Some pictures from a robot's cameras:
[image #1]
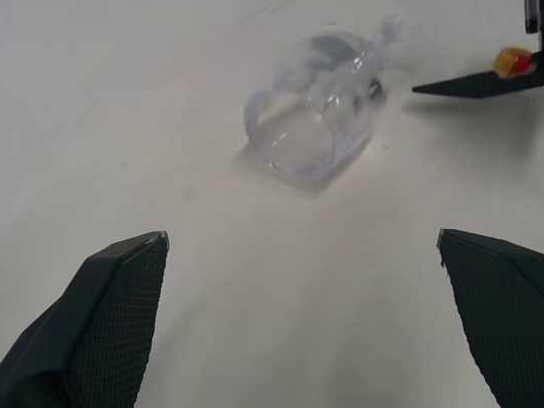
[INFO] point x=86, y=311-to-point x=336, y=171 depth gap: 0.197 m
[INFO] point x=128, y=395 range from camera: 0.074 m
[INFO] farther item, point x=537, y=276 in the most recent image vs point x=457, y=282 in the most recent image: Point x=457, y=282 in the most recent image
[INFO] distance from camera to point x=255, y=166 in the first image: 0.263 m
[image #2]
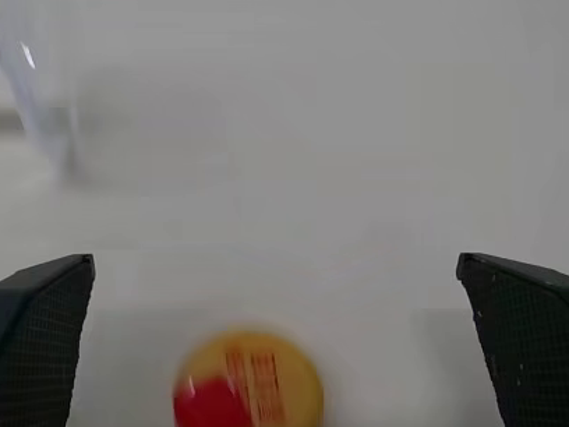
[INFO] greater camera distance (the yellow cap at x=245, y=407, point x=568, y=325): The yellow cap at x=245, y=407
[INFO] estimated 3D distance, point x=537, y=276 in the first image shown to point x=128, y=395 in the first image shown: 0.077 m
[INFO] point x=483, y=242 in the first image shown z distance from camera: 0.088 m
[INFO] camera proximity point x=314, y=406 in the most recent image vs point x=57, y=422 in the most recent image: Point x=57, y=422 in the most recent image
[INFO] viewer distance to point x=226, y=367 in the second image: 0.108 m
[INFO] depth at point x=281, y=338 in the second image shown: 0.114 m
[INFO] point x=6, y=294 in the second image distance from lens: 0.070 m
